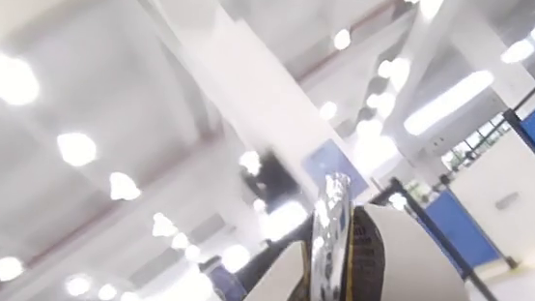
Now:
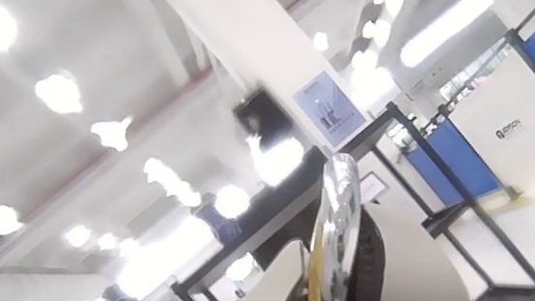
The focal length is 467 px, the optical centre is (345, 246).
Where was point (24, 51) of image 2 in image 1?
[45, 107]
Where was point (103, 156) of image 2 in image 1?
[112, 209]
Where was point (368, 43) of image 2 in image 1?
[373, 113]
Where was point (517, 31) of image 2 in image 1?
[515, 110]
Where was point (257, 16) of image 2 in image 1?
[269, 86]
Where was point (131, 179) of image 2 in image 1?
[137, 232]
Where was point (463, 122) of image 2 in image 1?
[463, 192]
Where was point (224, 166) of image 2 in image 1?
[227, 224]
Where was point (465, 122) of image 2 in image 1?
[465, 192]
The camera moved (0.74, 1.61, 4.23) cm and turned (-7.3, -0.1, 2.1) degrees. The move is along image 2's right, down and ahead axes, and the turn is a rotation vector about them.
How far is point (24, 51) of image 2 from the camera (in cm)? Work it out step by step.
In image 1: (45, 107)
Lens distortion: too large to triangulate
Depth by eye: about 399.9 cm
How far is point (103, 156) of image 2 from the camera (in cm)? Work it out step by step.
In image 1: (112, 209)
Lens distortion: small
Without the rotation = (112, 209) rotated by (7.3, 0.1, -2.1) degrees = (107, 157)
Parallax in x = 107 - 103 = 4 px, too small to triangulate
Depth by eye: about 549.7 cm
